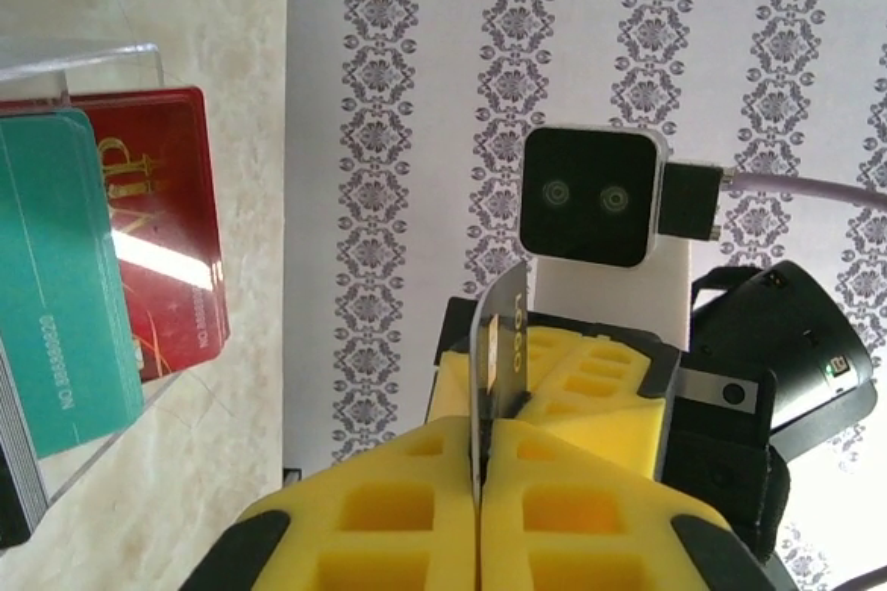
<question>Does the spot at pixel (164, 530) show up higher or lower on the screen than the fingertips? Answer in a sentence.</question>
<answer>The spot at pixel (164, 530) is lower in the photo.</answer>
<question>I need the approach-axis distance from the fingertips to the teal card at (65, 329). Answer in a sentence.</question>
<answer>Along the gripper's pointing direction, the teal card at (65, 329) lies ahead of the fingertips by 4.6 cm.</answer>
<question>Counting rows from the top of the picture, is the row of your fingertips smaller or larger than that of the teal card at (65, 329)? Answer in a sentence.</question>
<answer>The row number is larger for the fingertips.</answer>
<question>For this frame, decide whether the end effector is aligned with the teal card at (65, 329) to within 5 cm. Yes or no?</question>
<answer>no</answer>
